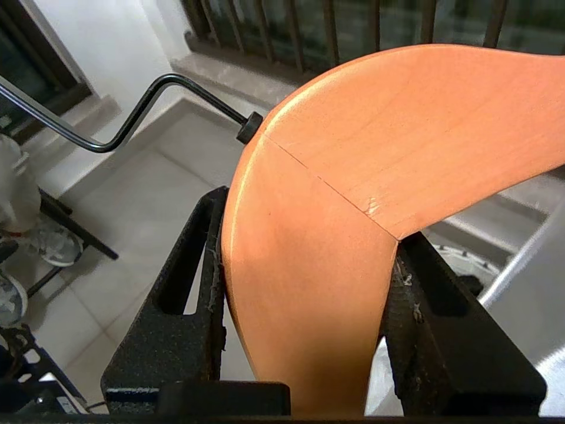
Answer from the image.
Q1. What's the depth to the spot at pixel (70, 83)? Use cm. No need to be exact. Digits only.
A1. 142

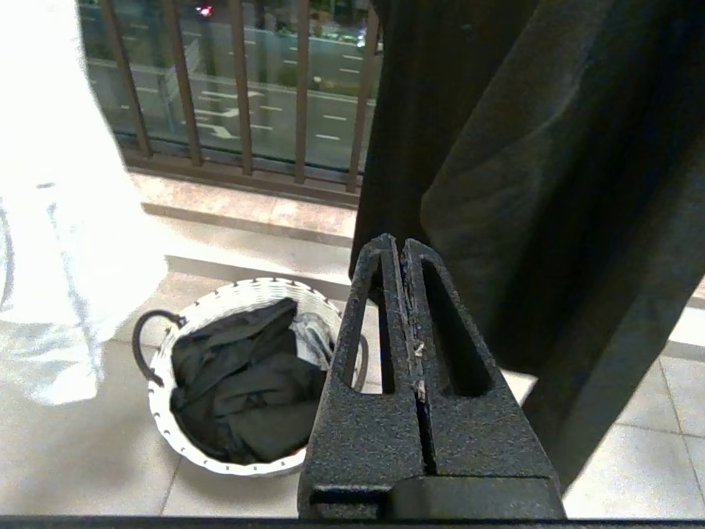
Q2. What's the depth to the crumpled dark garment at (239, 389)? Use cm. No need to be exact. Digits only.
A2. 82

